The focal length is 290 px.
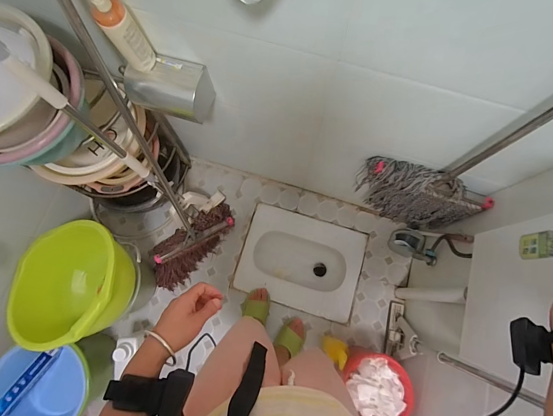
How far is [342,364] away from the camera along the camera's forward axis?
39.74 inches

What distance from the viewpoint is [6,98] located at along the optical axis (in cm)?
74.4

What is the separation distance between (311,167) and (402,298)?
708mm

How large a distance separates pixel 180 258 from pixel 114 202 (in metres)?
0.40

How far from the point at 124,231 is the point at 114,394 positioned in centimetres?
114.3

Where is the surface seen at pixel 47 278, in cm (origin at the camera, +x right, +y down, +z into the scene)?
(-80.2, 24.5, 102.7)

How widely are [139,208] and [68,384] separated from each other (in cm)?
66.2

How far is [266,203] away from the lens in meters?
1.43

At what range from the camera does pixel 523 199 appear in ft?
2.60

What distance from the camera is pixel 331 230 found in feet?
4.61

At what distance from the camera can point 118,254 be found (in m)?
0.92

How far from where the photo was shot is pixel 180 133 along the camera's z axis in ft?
4.44

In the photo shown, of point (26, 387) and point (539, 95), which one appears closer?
point (539, 95)

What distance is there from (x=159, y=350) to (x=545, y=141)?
95.6 centimetres

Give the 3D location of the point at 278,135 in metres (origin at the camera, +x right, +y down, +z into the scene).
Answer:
(0.010, -0.327, 1.330)

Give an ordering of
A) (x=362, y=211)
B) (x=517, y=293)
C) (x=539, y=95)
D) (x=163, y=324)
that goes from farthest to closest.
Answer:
(x=362, y=211), (x=517, y=293), (x=539, y=95), (x=163, y=324)

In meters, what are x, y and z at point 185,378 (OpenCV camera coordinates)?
(-0.123, 0.231, 0.398)

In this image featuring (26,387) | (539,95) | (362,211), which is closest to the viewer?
(539,95)

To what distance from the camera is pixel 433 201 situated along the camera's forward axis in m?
0.95

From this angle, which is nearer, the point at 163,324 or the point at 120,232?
the point at 163,324

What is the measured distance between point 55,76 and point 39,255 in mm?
620

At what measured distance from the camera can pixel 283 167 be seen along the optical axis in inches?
55.63

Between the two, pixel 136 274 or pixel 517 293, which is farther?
pixel 136 274
